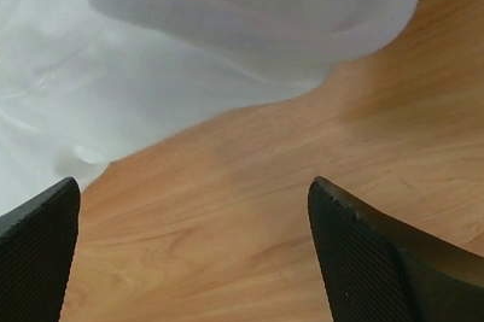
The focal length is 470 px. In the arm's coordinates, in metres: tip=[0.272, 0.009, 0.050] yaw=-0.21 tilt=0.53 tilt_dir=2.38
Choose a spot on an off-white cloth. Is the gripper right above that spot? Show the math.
Off-white cloth: at (41, 5)
Where the gripper would land: (241, 127)
Gap right in the image ≈ -0.083 m
Gap up in the image ≈ 0.036 m
Image right, in the arm's axes = (cos(yaw), sin(yaw)) = (cos(-0.21), sin(-0.21)) = (0.978, -0.208)
Image up, in the arm's axes = (-sin(yaw), cos(yaw)) = (0.208, 0.978)
Move = gap right × image right + gap up × image up = -0.083 × (0.978, -0.208) + 0.036 × (0.208, 0.978) = (-0.074, 0.052) m
Target = tip + move = (0.272, 0.009) + (-0.074, 0.052) = (0.198, 0.061) m
Distance to move = √((-0.074)² + 0.052²) = 0.090 m
Lined up (within 0.02 m)? 0.090 ≥ 0.02, so no
